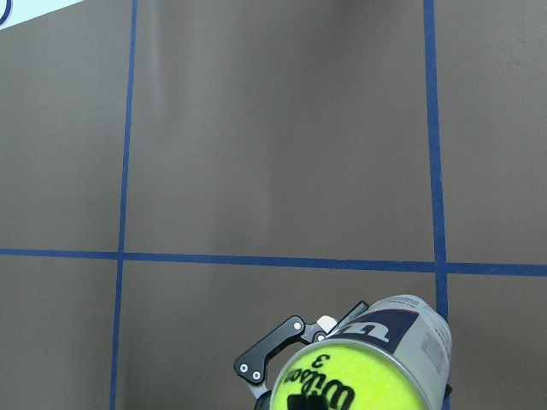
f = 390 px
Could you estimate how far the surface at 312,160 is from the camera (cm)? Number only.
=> 43.2
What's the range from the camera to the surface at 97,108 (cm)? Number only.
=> 58.4
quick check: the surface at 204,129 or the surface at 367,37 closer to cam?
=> surface at 367,37
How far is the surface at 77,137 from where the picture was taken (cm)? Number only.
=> 59.6
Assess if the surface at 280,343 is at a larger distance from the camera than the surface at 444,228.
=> no
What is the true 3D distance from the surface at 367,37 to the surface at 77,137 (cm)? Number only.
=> 44.1
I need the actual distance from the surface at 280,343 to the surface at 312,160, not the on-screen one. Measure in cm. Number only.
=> 21.9
